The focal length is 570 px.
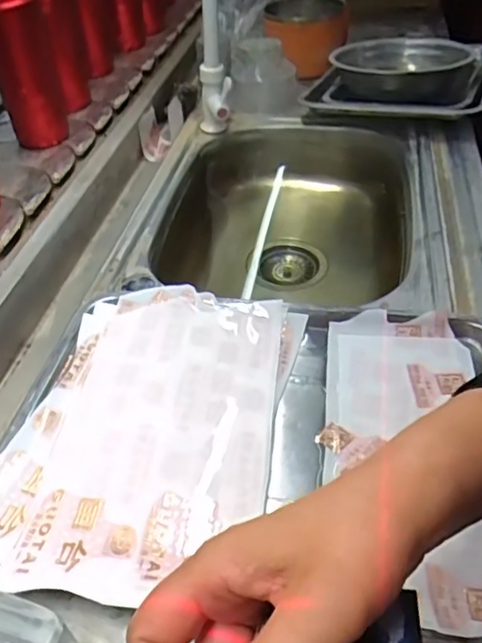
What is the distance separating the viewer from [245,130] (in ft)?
2.96

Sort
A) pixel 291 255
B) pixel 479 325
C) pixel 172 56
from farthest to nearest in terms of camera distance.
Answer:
pixel 172 56 → pixel 291 255 → pixel 479 325

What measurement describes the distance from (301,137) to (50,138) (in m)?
0.38

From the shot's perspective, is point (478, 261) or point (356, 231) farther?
point (356, 231)

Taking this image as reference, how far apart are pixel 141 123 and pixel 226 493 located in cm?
62.6

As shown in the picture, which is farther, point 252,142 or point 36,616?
point 252,142

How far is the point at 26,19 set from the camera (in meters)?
0.72

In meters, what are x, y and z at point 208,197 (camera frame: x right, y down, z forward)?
(-0.053, -0.199, 0.918)

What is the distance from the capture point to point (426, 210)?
675 mm

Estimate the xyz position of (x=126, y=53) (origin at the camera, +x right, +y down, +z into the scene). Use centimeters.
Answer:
(-21.5, -49.9, 106.5)

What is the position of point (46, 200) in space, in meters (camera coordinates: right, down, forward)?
(-0.241, -0.149, 0.695)

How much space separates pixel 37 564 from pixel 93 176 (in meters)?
0.48

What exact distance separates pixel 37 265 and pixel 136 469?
276 millimetres

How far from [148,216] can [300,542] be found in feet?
1.77

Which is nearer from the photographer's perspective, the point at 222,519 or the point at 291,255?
the point at 222,519

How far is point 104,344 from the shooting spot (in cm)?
51.8

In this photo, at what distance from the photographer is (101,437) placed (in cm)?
44.0

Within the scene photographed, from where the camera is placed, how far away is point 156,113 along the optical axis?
2.935 feet

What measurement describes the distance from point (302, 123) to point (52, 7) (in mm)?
392

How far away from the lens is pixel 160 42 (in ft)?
3.60

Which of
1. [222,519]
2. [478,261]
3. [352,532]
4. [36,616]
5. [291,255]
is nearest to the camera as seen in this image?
[352,532]

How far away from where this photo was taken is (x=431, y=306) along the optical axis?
57.2 cm

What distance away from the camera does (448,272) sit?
1.869ft
